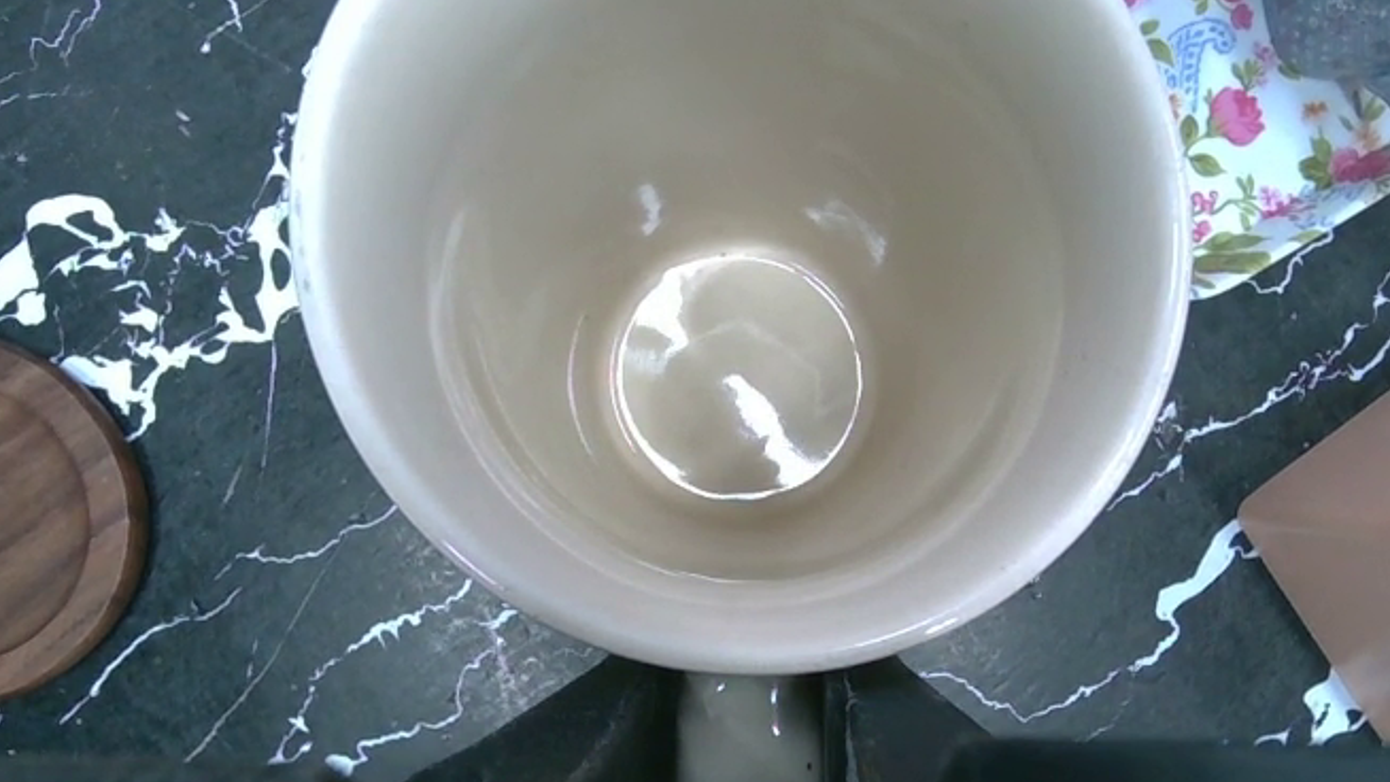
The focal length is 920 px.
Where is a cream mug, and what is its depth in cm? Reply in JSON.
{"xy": [744, 251], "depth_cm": 14.4}
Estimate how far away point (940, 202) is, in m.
0.122
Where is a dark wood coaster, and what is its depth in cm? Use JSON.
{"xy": [24, 491], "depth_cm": 22.0}
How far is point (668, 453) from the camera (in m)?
0.145
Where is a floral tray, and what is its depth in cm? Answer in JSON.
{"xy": [1301, 149], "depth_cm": 24.8}
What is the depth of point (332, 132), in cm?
8.9
